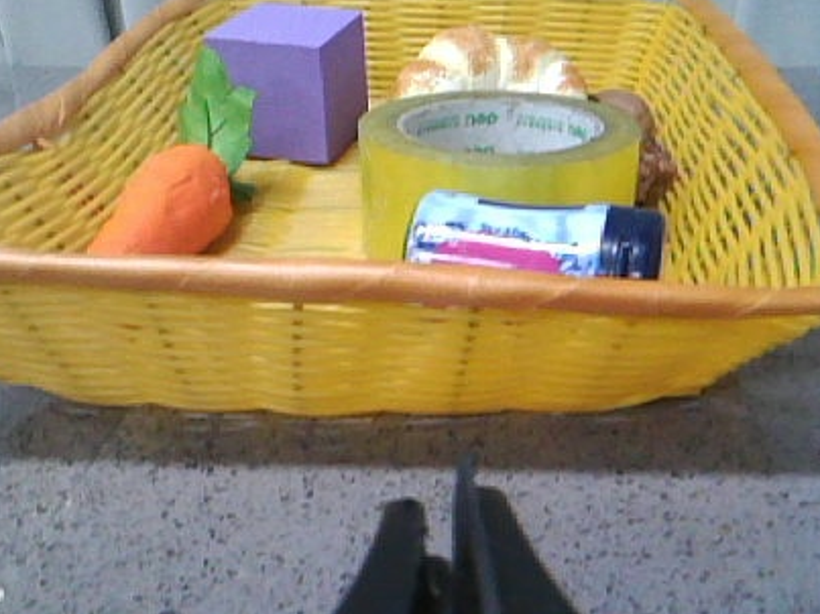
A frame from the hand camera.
For alignment with the purple cube, how should the TCP move sideways and vertically in the tool frame? Roughly is fine. 7 cm to the left / 1 cm up
